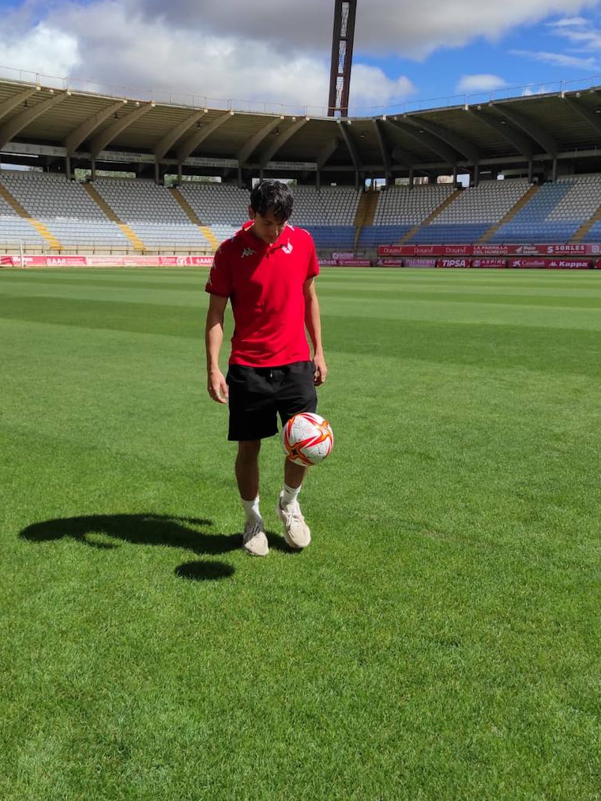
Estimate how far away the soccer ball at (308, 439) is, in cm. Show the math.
Edges: (308, 412), (308, 465)
Actual size ≈ 29.2 cm
Size in the image = 465 − 412 = 53 px
Focal length ≈ 690 px
Distance from the camera = focal length × actual size ÷ size in the image = 690 × 29.2 ÷ 53 = 380.2 cm
